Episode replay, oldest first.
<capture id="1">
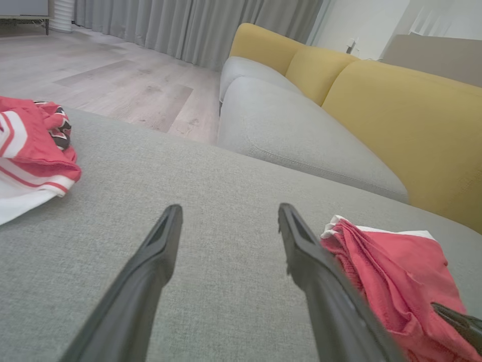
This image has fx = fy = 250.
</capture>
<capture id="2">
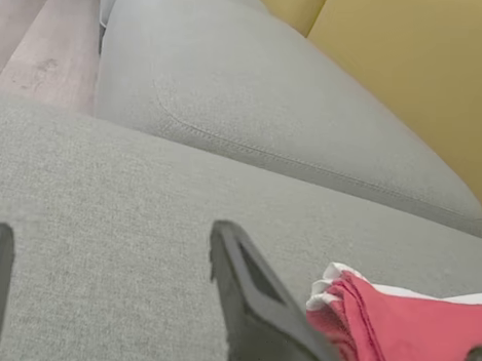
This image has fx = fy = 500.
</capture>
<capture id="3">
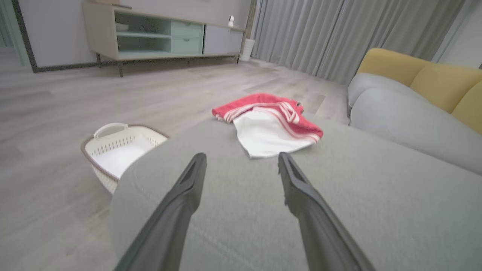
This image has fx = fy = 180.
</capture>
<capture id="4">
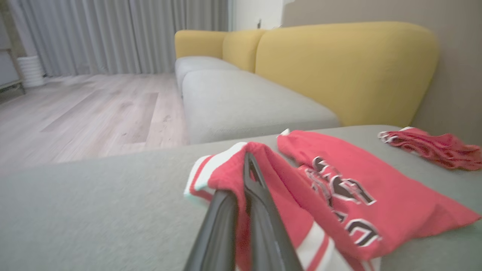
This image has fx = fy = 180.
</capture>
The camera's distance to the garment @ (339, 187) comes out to 23 cm.
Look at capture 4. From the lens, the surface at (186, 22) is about 309 cm away.
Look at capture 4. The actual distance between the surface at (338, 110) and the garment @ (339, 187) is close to 66 cm.
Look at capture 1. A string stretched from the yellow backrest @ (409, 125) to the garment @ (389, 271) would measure 89 cm.
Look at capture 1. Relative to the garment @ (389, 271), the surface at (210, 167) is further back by 15 cm.
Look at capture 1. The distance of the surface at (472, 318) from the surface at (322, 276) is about 24 cm.
